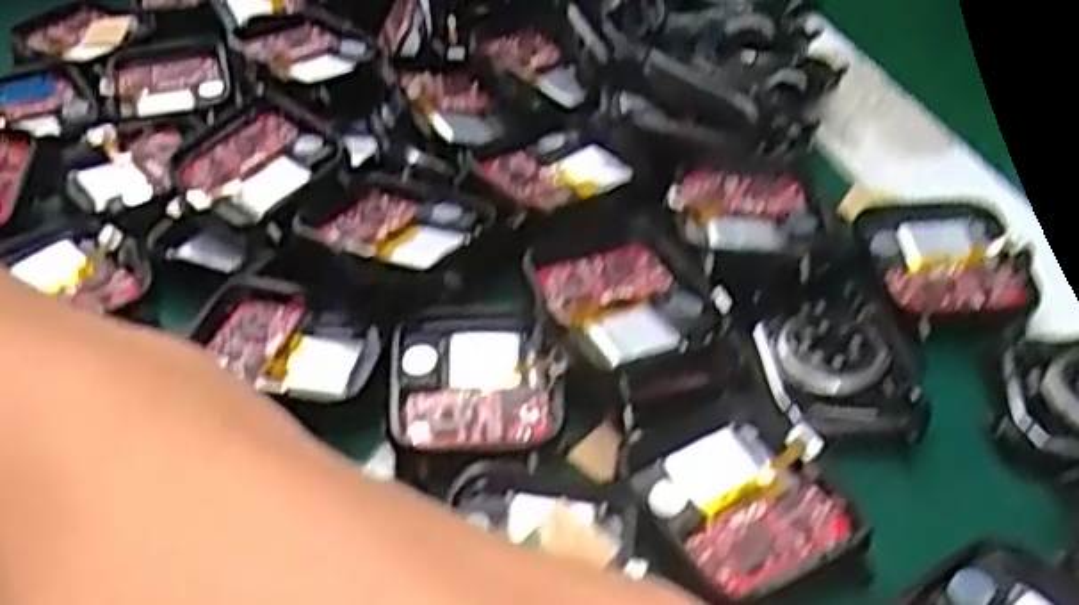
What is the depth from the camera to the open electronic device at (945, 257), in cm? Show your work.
Opposite edges: (868, 257), (1030, 257)
Actual span across the line of sight ≈ 4.0 cm
Span in pixels = 1030 - 868 = 162 px
Focal length ≈ 1070 px
Depth = focal length × actual span / span in pixels = 1070 × 4.0 / 162 = 26.4 cm
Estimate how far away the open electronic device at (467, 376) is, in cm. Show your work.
Opposite edges: (389, 384), (564, 385)
Actual span across the line of sight ≈ 3.7 cm
Span in pixels = √((564 - 389)² + (385 - 384)²) = 175 px
Depth = focal length × actual span / span in pixels = 1070 × 3.7 / 175 = 22.6 cm
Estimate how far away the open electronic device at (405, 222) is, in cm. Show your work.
Opposite edges: (293, 225), (494, 212)
Actual span across the line of sight ≈ 4.9 cm
Span in pixels = √((494 - 293)² + (225 - 212)²) = 201 px
Depth = focal length × actual span / span in pixels = 1070 × 4.9 / 201 = 26.1 cm
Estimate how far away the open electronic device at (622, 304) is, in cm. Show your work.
Opposite edges: (525, 260), (717, 332)
Actual span across the line of sight ≈ 4.6 cm
Span in pixels = √((717 - 525)² + (332 - 260)²) = 205 px
Depth = focal length × actual span / span in pixels = 1070 × 4.6 / 205 = 24.0 cm
